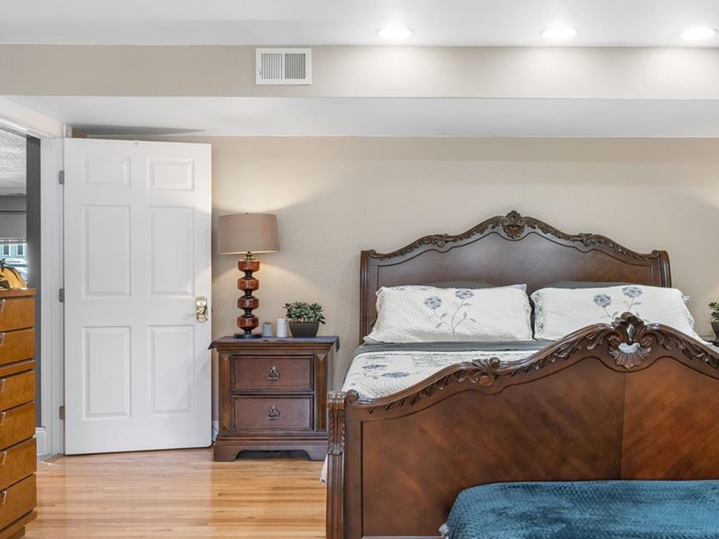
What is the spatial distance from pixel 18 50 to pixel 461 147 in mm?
2525

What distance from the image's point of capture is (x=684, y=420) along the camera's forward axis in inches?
86.1

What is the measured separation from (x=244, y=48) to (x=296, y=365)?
1787 mm

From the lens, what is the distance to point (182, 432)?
170 inches

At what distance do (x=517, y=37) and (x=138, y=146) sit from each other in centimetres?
235

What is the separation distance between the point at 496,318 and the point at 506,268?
1.98 feet

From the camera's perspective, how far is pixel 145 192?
168 inches

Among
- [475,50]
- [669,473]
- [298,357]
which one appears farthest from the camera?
[298,357]

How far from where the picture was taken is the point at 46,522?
314 cm

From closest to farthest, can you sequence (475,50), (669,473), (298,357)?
(669,473) → (475,50) → (298,357)

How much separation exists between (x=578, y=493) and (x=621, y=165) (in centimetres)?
289

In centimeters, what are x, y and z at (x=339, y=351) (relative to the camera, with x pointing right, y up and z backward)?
(-12, -53, -445)

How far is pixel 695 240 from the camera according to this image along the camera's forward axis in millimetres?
4328

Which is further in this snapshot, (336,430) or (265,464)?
(265,464)

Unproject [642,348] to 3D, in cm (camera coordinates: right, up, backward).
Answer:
(93, -26, -217)

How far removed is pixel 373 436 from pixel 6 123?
8.82 feet

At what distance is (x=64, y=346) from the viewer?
13.8ft

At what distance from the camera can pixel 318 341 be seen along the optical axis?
159 inches

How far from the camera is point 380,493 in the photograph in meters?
2.30

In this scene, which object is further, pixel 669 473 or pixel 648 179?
pixel 648 179

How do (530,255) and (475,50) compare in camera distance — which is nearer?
(475,50)

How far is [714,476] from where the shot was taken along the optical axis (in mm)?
2195

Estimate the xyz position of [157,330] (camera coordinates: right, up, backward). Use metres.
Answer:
(-1.22, -0.38, -4.28)
